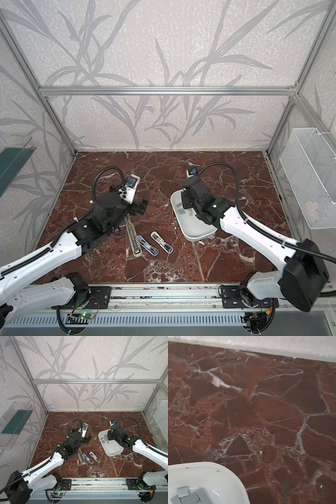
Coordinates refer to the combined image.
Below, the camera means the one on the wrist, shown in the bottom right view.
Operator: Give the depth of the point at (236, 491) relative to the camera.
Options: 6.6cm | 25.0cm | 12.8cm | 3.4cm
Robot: 25.0cm
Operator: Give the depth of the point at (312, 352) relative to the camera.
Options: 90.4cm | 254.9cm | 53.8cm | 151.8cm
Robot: 53.8cm
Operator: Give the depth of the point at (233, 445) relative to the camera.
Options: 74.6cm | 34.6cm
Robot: 34.6cm
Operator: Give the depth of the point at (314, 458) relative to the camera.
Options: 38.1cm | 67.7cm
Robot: 38.1cm
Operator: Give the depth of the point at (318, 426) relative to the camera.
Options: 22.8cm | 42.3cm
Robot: 42.3cm
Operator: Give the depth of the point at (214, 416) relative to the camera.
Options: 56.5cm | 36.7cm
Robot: 36.7cm
